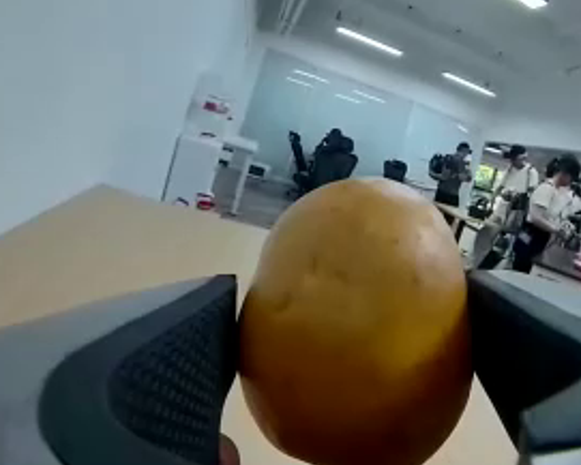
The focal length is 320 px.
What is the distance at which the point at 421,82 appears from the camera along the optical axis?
4554mm

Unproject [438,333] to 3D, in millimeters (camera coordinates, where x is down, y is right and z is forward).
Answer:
(24, 32, 71)

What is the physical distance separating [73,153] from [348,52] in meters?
4.675

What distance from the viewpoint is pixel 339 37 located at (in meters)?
4.314

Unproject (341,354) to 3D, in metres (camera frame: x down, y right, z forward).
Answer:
(0.026, 0.010, 0.070)

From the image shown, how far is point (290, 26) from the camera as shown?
13.463 ft

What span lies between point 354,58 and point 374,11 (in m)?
0.858

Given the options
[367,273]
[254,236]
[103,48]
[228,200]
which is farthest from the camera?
[228,200]

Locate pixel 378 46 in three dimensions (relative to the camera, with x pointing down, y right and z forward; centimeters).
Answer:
(-283.1, 131.8, 426.7)

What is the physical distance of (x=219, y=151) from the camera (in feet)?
7.057

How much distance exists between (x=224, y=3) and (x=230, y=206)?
7.184 ft

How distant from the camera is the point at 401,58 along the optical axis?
175.09 inches

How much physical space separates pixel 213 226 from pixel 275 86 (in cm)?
416.7

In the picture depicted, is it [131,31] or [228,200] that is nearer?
[131,31]

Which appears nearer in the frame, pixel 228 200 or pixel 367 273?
pixel 367 273

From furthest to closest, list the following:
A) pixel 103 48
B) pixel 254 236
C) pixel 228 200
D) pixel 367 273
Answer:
pixel 228 200, pixel 254 236, pixel 103 48, pixel 367 273

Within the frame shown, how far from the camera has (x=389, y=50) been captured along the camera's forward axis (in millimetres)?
4275

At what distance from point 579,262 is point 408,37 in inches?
167.64

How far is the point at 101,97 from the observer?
82.3cm

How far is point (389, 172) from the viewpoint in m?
5.027

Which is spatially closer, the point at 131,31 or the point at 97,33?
the point at 97,33

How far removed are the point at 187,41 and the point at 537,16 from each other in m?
4.084

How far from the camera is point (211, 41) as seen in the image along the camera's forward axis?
1878mm
